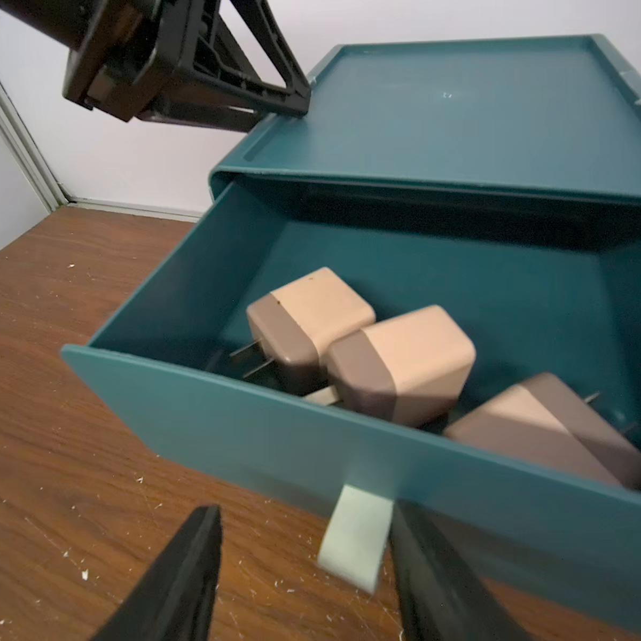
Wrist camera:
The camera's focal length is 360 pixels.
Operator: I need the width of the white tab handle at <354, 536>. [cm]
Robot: Probably around 1.6 cm.
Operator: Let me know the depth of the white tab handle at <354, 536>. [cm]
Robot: Around 9.7 cm.
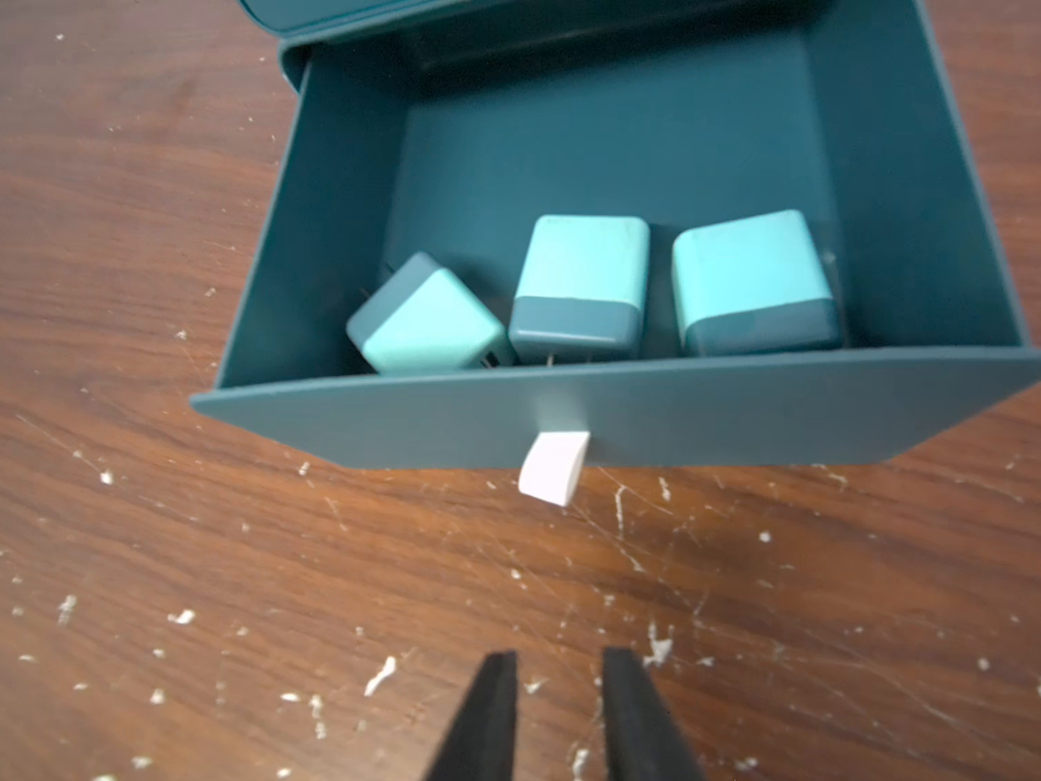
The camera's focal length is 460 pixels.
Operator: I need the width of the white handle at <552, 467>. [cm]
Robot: Probably around 1.5 cm.
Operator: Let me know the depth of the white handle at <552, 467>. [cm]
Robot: Around 12.3 cm.
